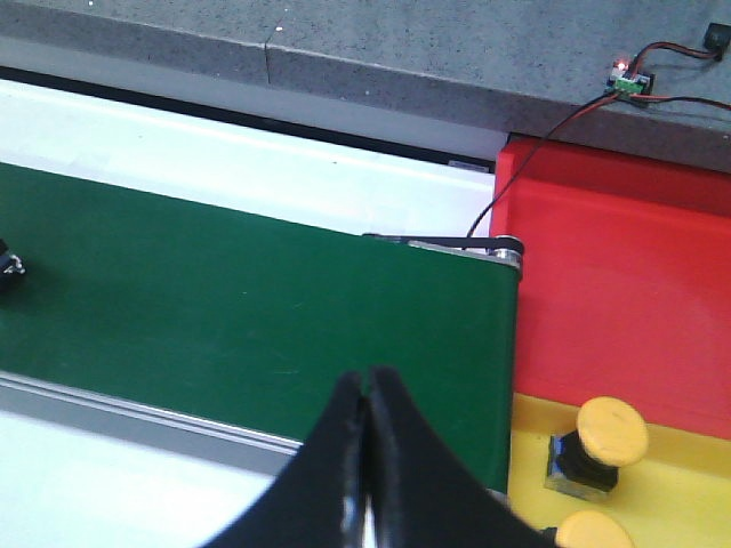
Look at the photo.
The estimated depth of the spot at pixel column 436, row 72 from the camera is 466mm.
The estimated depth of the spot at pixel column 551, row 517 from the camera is 350mm.
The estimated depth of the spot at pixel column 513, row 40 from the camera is 504mm.
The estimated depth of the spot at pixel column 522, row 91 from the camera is 457mm.
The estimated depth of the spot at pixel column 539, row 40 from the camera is 506mm.
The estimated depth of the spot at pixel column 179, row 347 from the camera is 330mm.
